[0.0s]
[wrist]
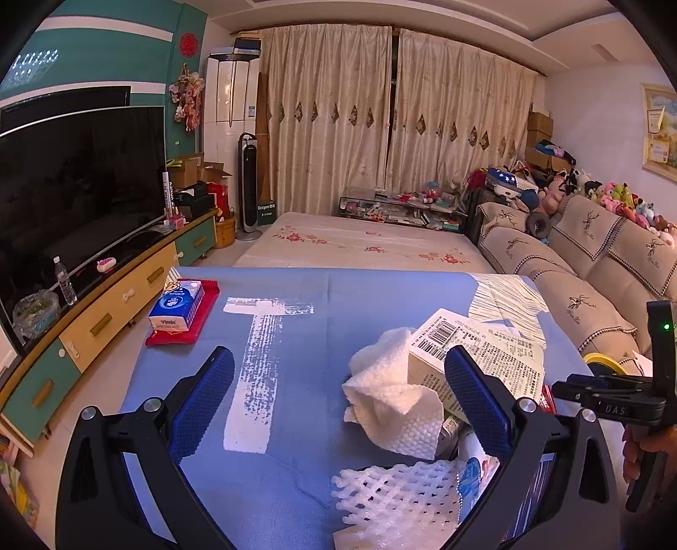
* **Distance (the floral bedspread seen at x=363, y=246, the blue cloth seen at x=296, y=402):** 1.71 m.
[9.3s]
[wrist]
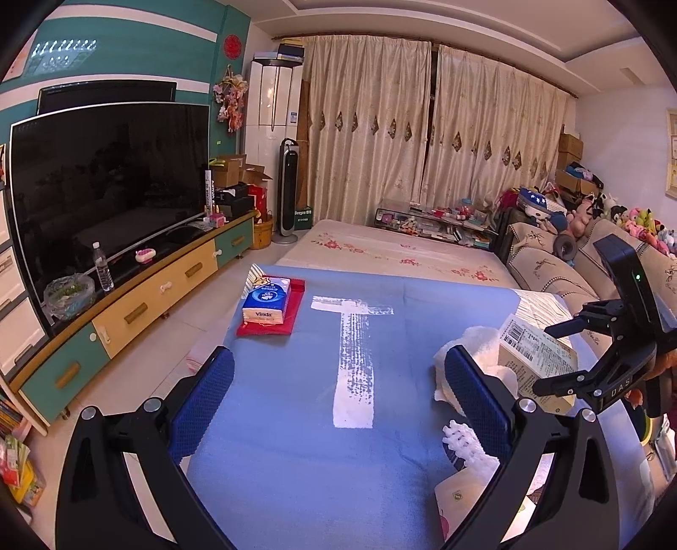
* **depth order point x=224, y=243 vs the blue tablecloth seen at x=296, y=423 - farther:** Point x=224, y=243.
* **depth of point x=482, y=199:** 2.44 m.
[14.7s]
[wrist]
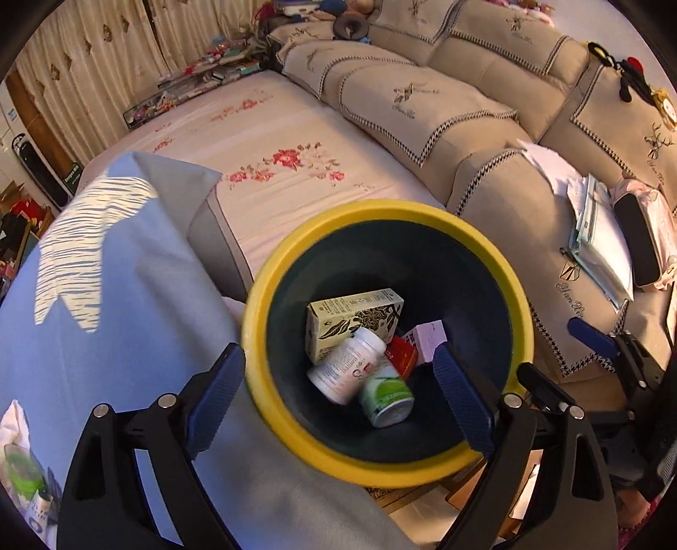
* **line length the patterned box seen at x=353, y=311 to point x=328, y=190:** 0.69 m.
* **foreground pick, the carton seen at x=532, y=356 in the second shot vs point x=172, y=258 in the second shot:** The carton seen at x=532, y=356 in the second shot.
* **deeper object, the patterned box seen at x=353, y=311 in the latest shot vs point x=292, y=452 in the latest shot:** The patterned box seen at x=353, y=311 in the latest shot.
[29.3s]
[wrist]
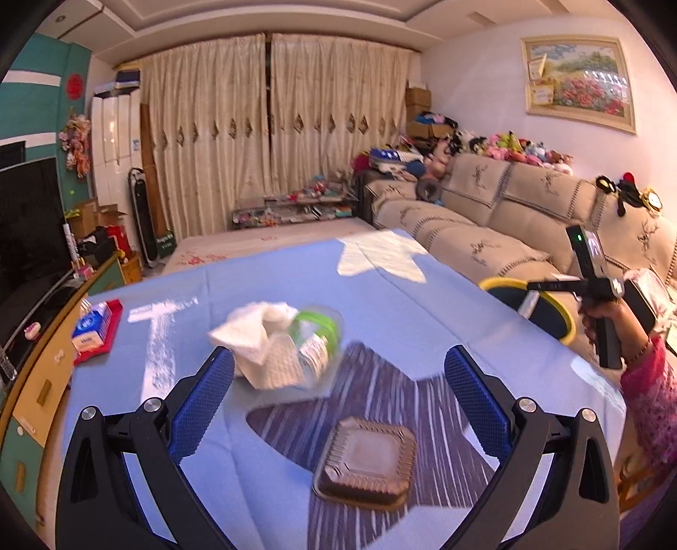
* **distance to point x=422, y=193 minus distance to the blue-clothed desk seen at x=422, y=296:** 1.76 m.
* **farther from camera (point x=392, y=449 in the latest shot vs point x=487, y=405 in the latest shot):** Point x=392, y=449 in the latest shot.
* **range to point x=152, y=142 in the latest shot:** 1.91 m.
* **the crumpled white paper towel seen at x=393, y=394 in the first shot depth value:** 0.15 m.
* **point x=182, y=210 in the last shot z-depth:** 2.33 m.
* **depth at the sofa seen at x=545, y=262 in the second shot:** 1.39 m.
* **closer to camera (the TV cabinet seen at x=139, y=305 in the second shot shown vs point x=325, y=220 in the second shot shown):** The TV cabinet seen at x=139, y=305 in the second shot shown.
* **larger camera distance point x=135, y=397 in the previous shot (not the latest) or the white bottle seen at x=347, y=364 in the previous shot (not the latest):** The white bottle seen at x=347, y=364 in the previous shot (not the latest).
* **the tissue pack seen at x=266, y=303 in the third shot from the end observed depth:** 0.32 m.
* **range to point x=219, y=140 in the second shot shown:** 1.91 m.
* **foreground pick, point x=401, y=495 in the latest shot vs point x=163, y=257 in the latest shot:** Point x=401, y=495 in the latest shot.
